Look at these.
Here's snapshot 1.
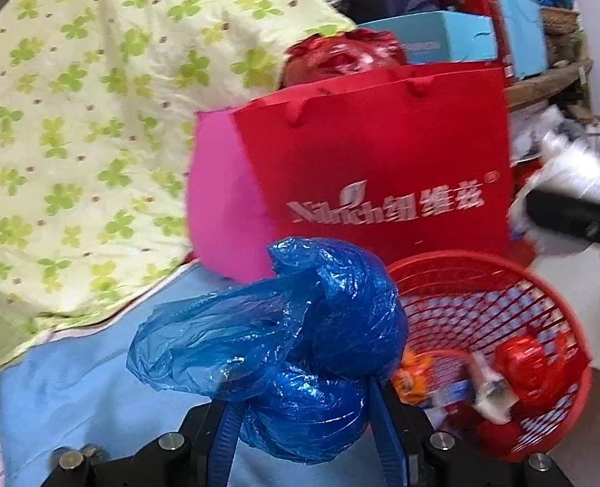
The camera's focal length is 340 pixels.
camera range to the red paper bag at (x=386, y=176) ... 380 mm
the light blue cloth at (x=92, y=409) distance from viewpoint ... 496 mm
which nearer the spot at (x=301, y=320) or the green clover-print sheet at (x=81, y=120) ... the spot at (x=301, y=320)
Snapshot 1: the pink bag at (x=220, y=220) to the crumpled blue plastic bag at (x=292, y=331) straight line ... 552 mm
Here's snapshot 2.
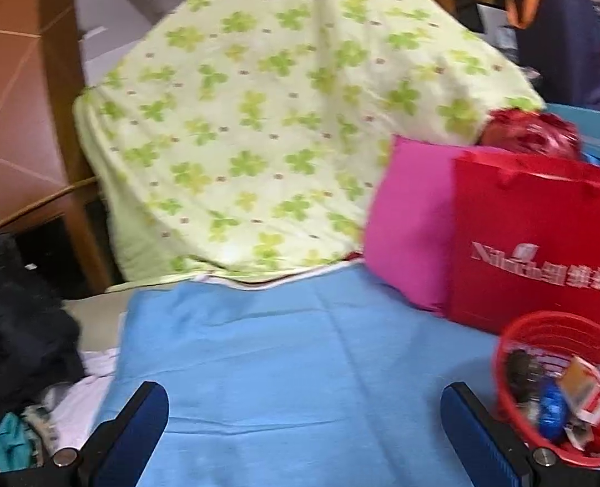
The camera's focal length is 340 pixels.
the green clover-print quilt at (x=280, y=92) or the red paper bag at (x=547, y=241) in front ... the red paper bag
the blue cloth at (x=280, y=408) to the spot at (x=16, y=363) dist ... 578 mm
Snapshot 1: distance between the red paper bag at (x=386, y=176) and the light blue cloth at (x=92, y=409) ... 631 mm
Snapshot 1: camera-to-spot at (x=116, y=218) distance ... 937 mm
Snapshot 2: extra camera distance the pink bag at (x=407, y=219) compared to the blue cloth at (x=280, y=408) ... 209 mm
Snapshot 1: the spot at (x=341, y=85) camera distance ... 459 mm
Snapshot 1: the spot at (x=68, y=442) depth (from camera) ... 434 mm
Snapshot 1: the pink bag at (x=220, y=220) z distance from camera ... 622 mm
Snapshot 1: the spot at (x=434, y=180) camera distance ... 374 mm
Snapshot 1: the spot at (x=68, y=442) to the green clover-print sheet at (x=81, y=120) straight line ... 905 mm
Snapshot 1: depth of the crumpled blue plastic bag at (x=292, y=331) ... 93 mm
